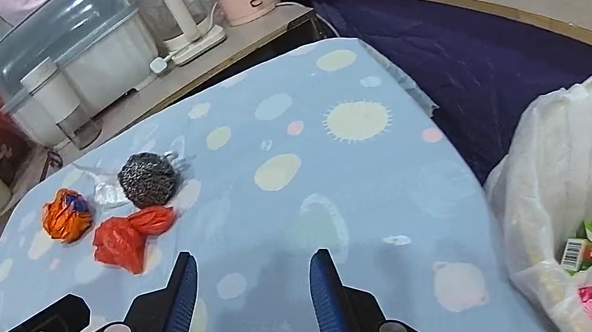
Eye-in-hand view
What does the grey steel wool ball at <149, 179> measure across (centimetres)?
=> 6 centimetres
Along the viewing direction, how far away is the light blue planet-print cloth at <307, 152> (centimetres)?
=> 34 centimetres
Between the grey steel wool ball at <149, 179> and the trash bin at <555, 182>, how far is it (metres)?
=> 0.39 metres
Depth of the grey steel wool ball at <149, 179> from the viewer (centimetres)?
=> 36 centimetres
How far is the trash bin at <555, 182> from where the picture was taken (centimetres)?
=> 24 centimetres
